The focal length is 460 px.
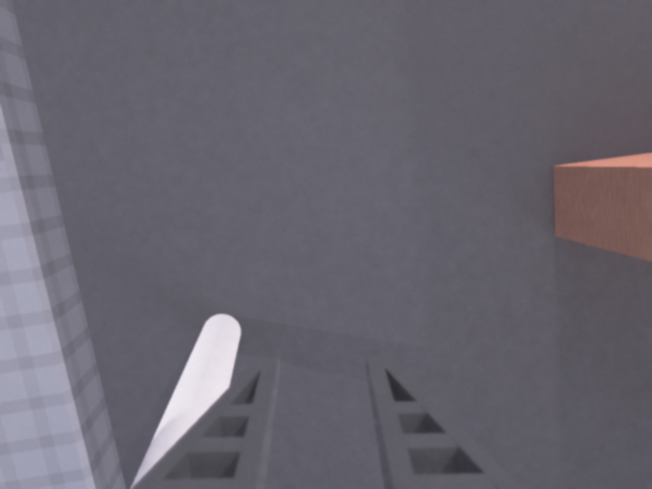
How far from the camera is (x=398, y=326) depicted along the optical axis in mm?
1164

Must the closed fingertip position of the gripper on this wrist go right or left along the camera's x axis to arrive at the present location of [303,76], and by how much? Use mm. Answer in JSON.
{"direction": "left", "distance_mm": 49}

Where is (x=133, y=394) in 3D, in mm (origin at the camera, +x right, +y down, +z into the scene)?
(-472, 368, 1123)

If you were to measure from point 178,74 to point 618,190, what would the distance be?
954 mm

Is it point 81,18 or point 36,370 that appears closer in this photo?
point 36,370

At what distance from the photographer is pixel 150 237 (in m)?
1.062

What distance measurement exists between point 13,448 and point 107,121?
0.979 m

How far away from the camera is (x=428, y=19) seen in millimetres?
1042

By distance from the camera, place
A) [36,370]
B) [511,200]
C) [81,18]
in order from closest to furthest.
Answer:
[36,370] → [81,18] → [511,200]

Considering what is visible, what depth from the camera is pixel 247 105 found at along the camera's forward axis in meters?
1.034

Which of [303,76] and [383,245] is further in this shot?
[383,245]

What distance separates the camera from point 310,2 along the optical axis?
1010 millimetres

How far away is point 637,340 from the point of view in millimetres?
1243

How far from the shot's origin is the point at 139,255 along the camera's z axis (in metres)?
1.066

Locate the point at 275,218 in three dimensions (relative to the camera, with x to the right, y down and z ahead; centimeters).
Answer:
(-11.9, -6.1, 108.4)

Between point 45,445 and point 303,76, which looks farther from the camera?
point 303,76

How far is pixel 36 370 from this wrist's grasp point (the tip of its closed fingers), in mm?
121

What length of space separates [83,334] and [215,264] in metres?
0.918

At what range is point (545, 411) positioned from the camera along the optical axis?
1.252 meters

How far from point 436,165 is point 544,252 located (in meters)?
0.368

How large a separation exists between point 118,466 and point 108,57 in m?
1.007

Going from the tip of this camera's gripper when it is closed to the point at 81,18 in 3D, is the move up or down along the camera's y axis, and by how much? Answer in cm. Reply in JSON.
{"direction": "up", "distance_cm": 50.6}

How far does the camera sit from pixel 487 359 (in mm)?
1206

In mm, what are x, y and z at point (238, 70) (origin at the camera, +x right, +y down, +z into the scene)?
(-194, -388, 1019)

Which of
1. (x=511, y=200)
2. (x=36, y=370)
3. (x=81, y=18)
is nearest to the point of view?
(x=36, y=370)

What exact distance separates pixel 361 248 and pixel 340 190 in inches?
5.93

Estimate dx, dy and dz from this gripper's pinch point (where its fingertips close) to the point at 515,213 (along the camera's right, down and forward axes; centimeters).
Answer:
(47.5, -10.6, 103.9)
